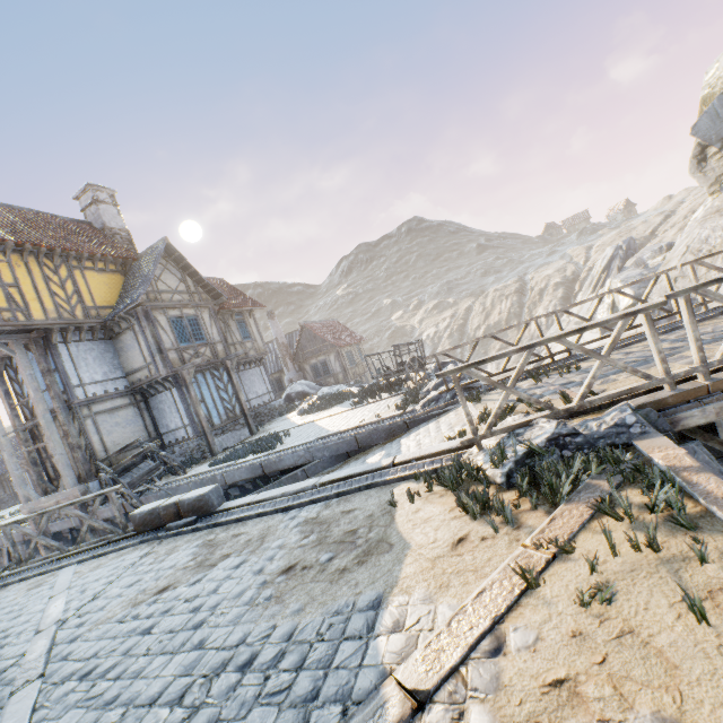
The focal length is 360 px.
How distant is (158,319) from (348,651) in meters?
16.1

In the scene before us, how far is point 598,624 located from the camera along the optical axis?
2.18 meters

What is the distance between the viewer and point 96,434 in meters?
14.1

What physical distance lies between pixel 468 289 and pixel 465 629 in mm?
79351

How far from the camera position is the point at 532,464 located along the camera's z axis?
4.09m

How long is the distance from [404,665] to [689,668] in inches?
59.6

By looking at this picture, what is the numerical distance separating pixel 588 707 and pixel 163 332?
1712 cm

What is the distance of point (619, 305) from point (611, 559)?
3393 cm

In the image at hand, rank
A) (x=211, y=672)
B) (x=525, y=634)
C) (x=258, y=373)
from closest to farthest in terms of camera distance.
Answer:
1. (x=525, y=634)
2. (x=211, y=672)
3. (x=258, y=373)

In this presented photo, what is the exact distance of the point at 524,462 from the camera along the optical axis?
415 cm

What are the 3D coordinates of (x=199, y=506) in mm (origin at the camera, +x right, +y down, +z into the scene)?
(-3122, 2795, 6961)

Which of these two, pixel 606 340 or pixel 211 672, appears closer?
pixel 211 672

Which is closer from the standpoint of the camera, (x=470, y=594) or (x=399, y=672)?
(x=399, y=672)

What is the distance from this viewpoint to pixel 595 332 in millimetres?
32406

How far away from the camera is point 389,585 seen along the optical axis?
3213 mm

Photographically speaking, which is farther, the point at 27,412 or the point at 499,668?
the point at 27,412

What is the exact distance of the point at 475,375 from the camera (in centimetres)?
495

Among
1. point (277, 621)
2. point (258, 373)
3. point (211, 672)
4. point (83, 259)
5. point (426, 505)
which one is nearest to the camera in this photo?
point (211, 672)

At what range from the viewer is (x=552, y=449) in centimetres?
397

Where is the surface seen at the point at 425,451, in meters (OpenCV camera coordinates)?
(1.04, 1.46, 5.89)

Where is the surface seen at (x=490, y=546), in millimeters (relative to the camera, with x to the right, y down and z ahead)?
(1159, 1655, 3238)

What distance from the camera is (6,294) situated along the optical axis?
485 inches

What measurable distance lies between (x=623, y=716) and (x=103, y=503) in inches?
638
